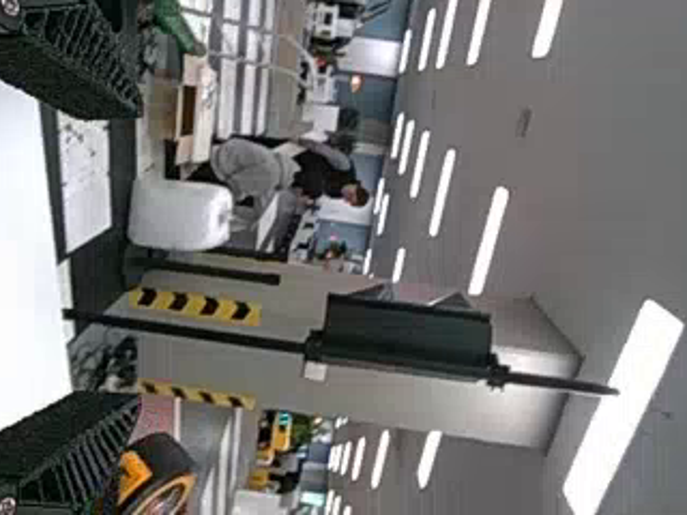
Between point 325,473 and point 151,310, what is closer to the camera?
point 151,310

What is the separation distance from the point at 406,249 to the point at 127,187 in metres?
6.553

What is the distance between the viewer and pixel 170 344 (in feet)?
9.160

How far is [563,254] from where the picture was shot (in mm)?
3203

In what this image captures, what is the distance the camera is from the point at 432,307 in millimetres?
2028

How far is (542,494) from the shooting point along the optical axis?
2965mm

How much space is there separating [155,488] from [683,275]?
2.441m

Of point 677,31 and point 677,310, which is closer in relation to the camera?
point 677,310

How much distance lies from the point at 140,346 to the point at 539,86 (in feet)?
12.333

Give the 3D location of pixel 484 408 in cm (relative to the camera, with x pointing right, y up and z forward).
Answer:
(85.4, -92.7, 288.9)

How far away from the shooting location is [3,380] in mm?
573

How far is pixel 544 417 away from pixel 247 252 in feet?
6.961

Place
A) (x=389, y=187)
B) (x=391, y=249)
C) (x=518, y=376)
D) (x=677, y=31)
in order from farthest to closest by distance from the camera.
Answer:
(x=389, y=187)
(x=391, y=249)
(x=677, y=31)
(x=518, y=376)

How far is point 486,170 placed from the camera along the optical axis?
16.773 feet

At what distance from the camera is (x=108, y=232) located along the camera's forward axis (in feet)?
7.702

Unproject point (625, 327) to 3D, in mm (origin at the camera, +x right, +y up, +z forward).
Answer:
(1439, -358, 2448)

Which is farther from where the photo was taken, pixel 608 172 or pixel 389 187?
pixel 389 187

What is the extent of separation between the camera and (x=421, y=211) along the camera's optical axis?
7960 mm

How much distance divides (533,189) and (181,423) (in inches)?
145.43

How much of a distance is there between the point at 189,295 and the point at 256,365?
0.592 meters

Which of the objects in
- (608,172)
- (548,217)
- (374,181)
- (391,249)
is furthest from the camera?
(374,181)

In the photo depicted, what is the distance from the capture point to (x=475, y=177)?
549.0cm

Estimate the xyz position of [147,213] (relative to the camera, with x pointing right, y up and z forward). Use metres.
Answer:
(-1.082, 0.242, 2.501)
